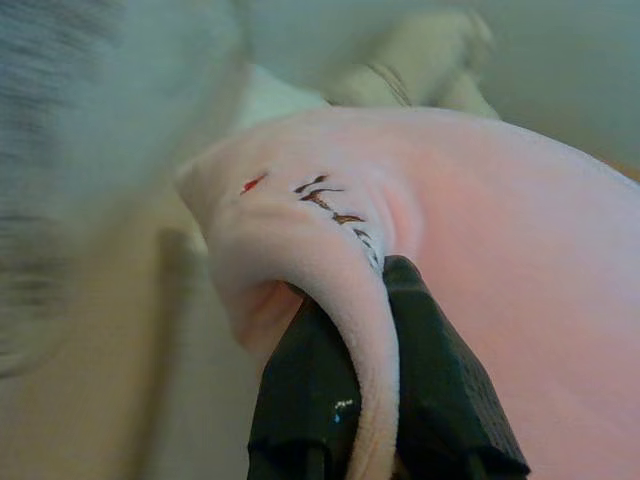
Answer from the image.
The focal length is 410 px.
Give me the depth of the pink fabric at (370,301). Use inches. Roughly 2.4 in
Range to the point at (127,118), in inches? Roughly 11.7 in
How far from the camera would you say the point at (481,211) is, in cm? Roughly 12.6 cm
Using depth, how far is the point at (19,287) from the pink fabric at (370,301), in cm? Roughly 19.1 cm
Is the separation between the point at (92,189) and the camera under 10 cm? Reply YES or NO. NO
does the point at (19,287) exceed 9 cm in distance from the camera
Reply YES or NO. YES
